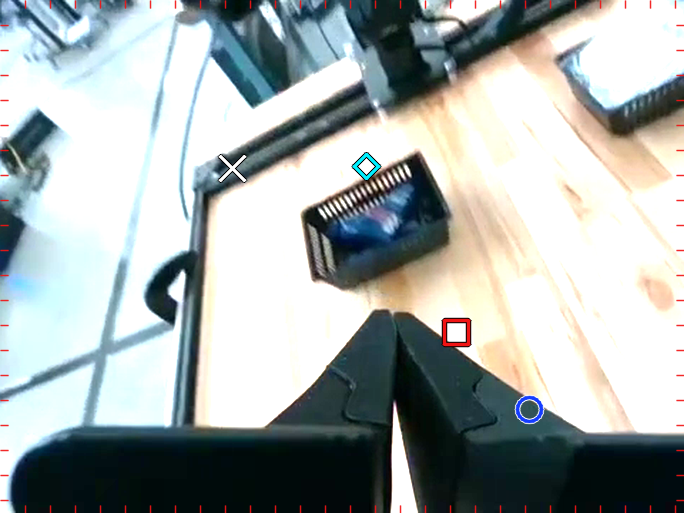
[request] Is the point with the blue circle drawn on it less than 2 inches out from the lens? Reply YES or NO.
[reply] NO
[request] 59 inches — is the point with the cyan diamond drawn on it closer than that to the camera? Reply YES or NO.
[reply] YES
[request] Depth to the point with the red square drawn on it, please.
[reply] 17.1 inches
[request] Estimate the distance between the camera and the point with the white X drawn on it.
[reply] 29.8 inches
